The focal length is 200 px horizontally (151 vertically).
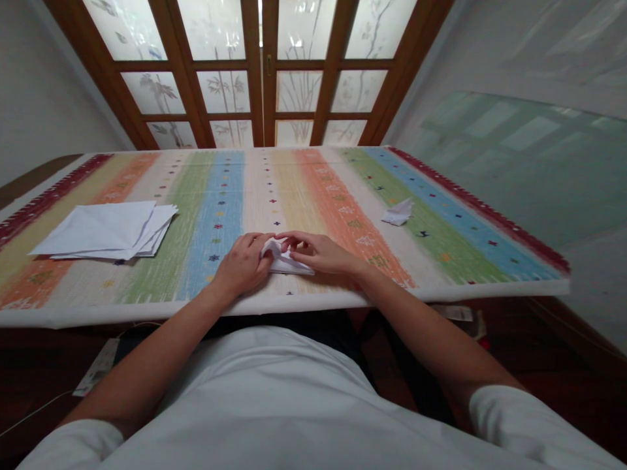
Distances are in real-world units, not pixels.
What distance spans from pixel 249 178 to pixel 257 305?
538 mm

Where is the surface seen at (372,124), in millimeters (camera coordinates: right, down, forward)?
(550, -1427, 2175)

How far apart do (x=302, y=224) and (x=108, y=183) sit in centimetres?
66.8

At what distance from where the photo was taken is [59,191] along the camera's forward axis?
484mm

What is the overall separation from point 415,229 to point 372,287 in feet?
0.961

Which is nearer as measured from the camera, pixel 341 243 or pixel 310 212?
pixel 341 243

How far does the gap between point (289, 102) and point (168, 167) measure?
5.786 ft

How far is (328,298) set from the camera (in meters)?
0.377

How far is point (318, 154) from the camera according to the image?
869mm

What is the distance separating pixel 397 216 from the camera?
1.833 ft

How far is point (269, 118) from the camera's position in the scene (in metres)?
1.921

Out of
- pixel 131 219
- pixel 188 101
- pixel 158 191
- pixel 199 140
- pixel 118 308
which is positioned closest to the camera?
pixel 118 308

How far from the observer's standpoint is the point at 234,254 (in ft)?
1.058

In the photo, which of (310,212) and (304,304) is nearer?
(304,304)

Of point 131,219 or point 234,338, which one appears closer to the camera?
point 234,338

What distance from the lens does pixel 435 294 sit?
0.433 meters

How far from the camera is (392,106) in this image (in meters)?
2.031

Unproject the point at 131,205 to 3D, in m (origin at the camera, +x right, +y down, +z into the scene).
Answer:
(-0.485, -0.106, 0.455)

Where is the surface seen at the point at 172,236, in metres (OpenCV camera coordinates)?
(-0.329, 0.006, 0.418)

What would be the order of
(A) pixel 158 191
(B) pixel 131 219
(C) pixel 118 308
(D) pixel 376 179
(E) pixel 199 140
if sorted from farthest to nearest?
(E) pixel 199 140 > (D) pixel 376 179 > (A) pixel 158 191 > (B) pixel 131 219 > (C) pixel 118 308

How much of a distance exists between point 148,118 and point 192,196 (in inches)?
80.15

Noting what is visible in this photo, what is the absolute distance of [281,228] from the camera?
0.499 m

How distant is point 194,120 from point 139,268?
2.180 metres
